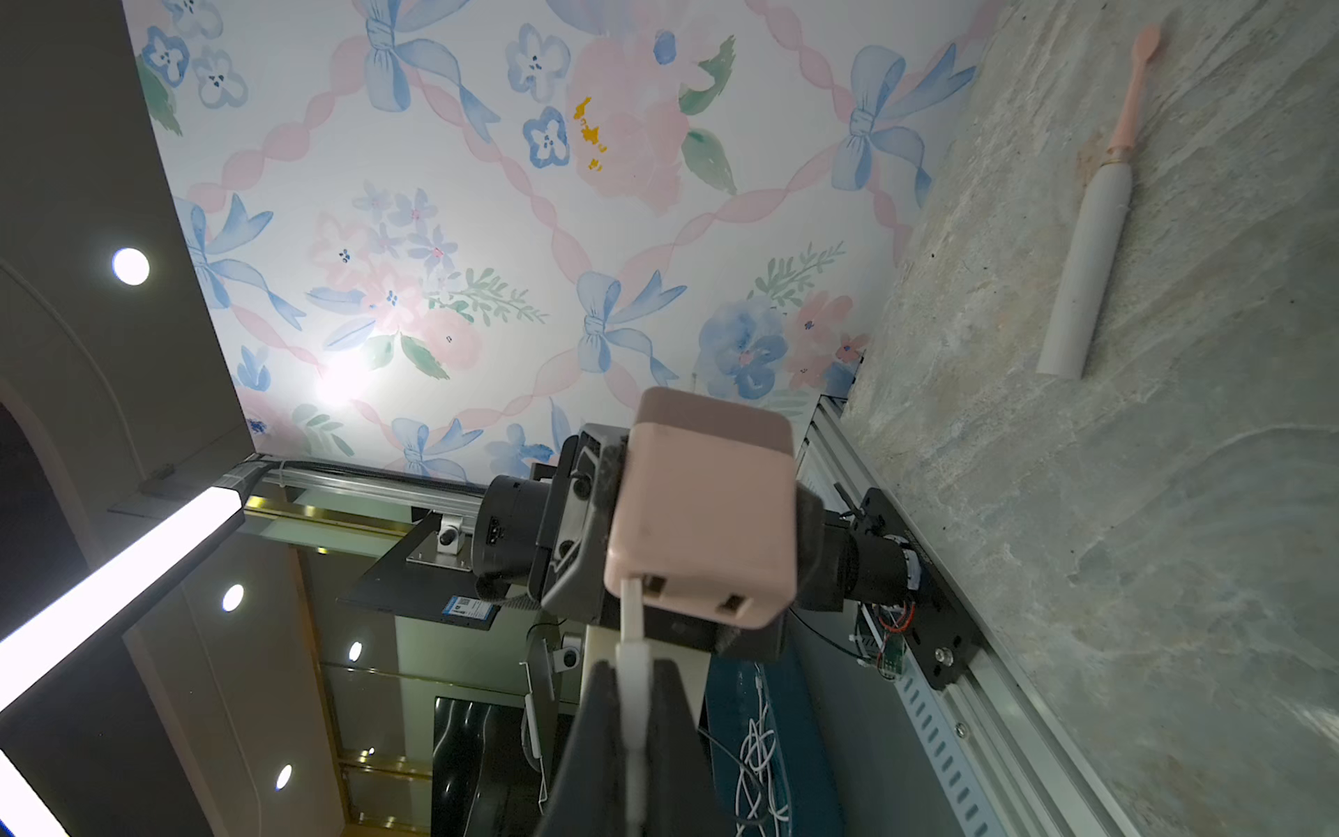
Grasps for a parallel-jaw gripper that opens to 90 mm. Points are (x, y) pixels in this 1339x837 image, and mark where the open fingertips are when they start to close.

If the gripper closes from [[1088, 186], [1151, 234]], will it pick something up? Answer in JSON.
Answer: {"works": true}

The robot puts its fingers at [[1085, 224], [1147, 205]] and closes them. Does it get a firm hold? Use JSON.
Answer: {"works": true}

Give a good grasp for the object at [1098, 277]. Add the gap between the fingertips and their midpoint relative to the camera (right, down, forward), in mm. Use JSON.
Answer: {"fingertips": [[1047, 312], [1142, 289]], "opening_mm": 63, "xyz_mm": [312, -76, 324]}

